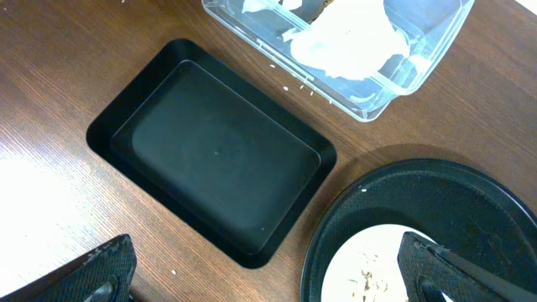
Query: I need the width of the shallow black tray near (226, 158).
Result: Approximately 197 millimetres
